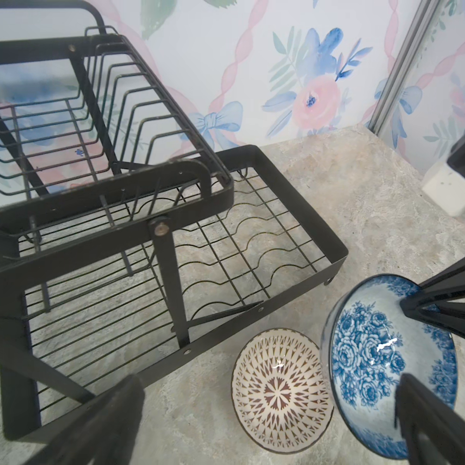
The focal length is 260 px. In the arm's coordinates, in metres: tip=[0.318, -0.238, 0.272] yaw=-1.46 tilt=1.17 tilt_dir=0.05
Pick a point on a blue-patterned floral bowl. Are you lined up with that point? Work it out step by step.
Blue-patterned floral bowl: at (377, 344)
Where the gripper would land if lowered straight down: (238, 446)
Offset right in the image ≈ 0.119 m
Offset up in the image ≈ 0.061 m
Image right, in the arm's axes = (cos(yaw), sin(yaw)) = (cos(-1.46), sin(-1.46)) = (0.111, -0.994)
Image up, in the arm's axes = (-sin(yaw), cos(yaw)) = (0.994, 0.111)
Move = offset right × image right + offset up × image up = 0.119 × (0.111, -0.994) + 0.061 × (0.994, 0.111) = (0.074, -0.112) m
Target = tip + move = (0.318, -0.238) + (0.074, -0.112) = (0.392, -0.350) m
Distance to move = √(0.074² + (-0.112)²) = 0.134 m
Lined up (within 0.02 m)? 0.134 ≥ 0.02, so no
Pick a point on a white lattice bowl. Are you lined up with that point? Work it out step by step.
White lattice bowl: at (279, 388)
Where the gripper would land if lowered straight down: (238, 446)
Offset right in the image ≈ 0.046 m
Offset up in the image ≈ 0.052 m
Image right, in the arm's axes = (cos(yaw), sin(yaw)) = (cos(-1.46), sin(-1.46)) = (0.111, -0.994)
Image up, in the arm's axes = (-sin(yaw), cos(yaw)) = (0.994, 0.111)
Move = offset right × image right + offset up × image up = 0.046 × (0.111, -0.994) + 0.052 × (0.994, 0.111) = (0.057, -0.040) m
Target = tip + move = (0.318, -0.238) + (0.057, -0.040) = (0.375, -0.278) m
Distance to move = √(0.057² + (-0.040)²) = 0.070 m
Lined up (within 0.02 m)? 0.070 ≥ 0.02, so no
